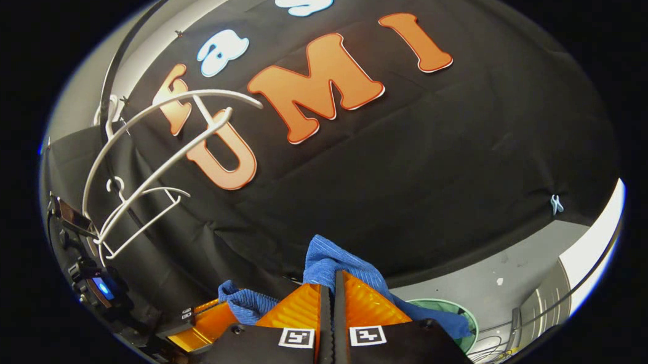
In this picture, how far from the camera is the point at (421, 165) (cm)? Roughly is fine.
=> 59 centimetres.
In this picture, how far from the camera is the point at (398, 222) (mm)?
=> 680 millimetres.
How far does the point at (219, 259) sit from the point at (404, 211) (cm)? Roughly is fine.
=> 82 centimetres.
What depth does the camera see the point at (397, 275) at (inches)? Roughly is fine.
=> 33 inches.
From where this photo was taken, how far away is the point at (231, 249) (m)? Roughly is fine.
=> 0.76 metres.
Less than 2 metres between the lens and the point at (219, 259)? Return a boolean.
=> True
